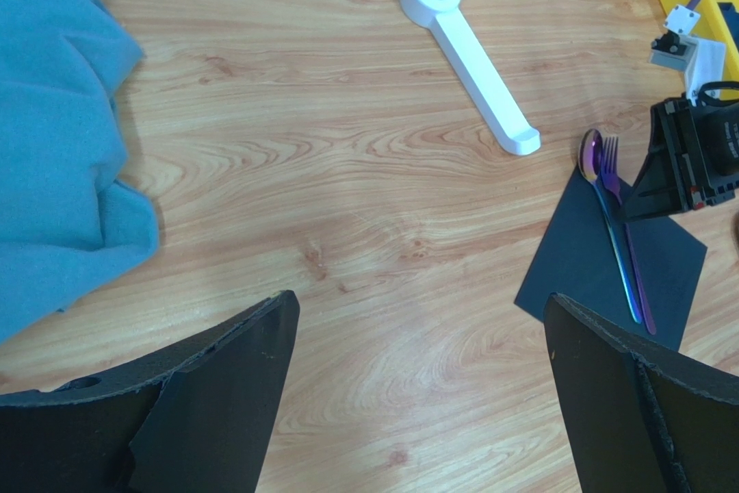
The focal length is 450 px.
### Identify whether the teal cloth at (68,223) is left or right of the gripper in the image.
Left.

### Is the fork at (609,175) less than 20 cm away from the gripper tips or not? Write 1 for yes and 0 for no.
0

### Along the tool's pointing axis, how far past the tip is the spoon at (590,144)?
30.7 cm.

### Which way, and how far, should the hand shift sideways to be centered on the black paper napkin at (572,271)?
Right: 15.1 cm.

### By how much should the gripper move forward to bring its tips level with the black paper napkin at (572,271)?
19.2 cm.

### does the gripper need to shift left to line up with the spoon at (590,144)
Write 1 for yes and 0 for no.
0

